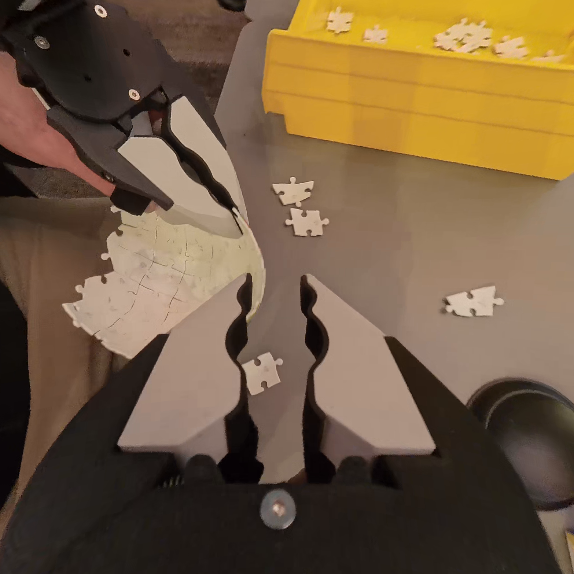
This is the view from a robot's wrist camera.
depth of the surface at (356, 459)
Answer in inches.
2.3 in
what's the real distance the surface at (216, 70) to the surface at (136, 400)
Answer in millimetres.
1642 mm
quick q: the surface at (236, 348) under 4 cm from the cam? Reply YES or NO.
NO
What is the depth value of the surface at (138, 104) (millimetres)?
181 mm
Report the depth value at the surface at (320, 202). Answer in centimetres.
29.6 cm
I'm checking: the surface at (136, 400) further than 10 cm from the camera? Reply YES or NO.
NO
